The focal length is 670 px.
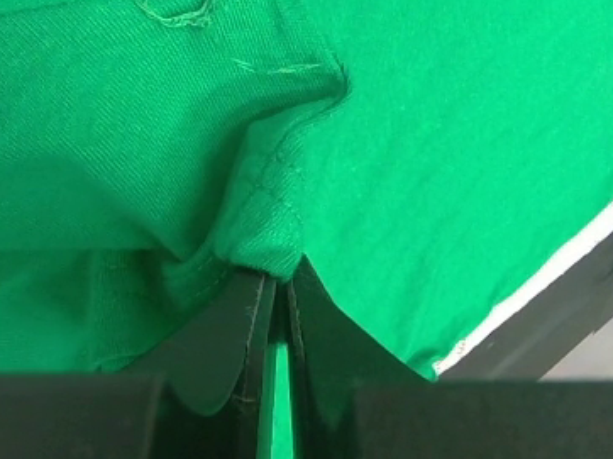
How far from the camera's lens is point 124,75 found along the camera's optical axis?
135 millimetres

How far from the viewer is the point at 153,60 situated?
138 mm

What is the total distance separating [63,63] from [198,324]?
2.47 inches

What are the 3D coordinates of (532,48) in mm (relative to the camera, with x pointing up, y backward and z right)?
(64, -232, 80)

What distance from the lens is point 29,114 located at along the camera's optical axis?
0.125m

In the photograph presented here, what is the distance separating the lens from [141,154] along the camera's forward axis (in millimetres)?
145

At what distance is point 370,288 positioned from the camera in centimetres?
25.3

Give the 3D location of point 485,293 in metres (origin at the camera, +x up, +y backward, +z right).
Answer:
(-0.030, -0.325, 0.086)

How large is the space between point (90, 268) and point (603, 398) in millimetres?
142

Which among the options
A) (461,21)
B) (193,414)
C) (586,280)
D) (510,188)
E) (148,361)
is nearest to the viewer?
(193,414)

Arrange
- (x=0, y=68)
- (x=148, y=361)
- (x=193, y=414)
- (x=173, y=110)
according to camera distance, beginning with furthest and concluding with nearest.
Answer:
(x=173, y=110) > (x=0, y=68) > (x=148, y=361) > (x=193, y=414)

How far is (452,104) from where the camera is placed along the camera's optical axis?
220 millimetres

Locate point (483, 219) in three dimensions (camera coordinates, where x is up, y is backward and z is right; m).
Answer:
(0.005, -0.281, 0.074)

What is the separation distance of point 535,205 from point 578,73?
0.220 feet

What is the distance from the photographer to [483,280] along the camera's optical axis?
1.036ft

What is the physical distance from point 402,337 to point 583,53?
0.138m

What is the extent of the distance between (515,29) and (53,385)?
0.218 metres

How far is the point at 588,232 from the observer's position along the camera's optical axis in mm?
382

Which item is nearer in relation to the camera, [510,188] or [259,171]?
[259,171]

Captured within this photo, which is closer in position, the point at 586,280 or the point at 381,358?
the point at 381,358

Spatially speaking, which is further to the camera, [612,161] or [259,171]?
[612,161]

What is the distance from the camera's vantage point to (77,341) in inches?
6.54

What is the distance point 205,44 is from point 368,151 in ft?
0.250
